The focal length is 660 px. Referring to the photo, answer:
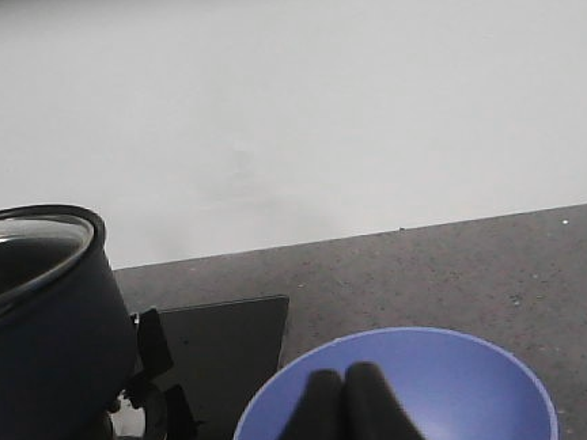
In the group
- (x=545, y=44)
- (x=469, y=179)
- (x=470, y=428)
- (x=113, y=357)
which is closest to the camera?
(x=470, y=428)

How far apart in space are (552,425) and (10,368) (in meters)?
0.245

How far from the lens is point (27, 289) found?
0.318 metres

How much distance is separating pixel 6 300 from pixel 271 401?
0.134 m

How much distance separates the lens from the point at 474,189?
0.626m

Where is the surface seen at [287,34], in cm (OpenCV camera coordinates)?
(-0.5, -15.9, 57.7)

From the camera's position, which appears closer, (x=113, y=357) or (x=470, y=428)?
(x=470, y=428)

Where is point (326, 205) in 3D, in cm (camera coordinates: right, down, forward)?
(3.2, -1.4, 64.1)

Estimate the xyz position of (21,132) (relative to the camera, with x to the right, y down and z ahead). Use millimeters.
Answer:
(-243, -78, 624)

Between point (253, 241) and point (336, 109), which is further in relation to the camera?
point (253, 241)

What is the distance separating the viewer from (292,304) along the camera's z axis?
1.804 ft

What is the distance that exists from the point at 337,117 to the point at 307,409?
0.525m

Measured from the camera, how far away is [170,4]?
0.571m

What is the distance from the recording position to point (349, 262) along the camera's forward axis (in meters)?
0.592

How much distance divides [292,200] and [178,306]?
14.7 cm

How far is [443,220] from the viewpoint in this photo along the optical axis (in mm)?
640

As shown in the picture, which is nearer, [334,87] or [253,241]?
[334,87]

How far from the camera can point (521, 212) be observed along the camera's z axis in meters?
0.628

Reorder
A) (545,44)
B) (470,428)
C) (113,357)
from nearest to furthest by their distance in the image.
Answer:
(470,428), (113,357), (545,44)

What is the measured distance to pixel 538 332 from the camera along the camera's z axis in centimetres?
44.9

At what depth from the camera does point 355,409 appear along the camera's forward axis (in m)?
0.094

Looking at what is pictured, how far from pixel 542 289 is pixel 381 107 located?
21.8 cm

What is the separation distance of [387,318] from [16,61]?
0.384 metres
